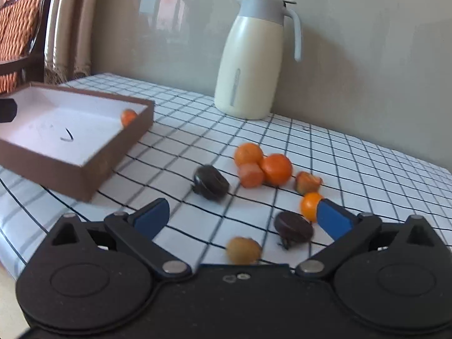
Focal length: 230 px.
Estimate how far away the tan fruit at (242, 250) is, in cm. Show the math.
Physical span ≈ 3.0 cm
Edges: (225, 250), (262, 250)
Apparent span = 262 − 225 = 37 px
Depth = focal length × physical span / apparent span = 230 × 3.0 / 37 = 18.6 cm
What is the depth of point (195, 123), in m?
0.435
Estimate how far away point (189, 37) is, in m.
0.589
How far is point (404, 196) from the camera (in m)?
0.339
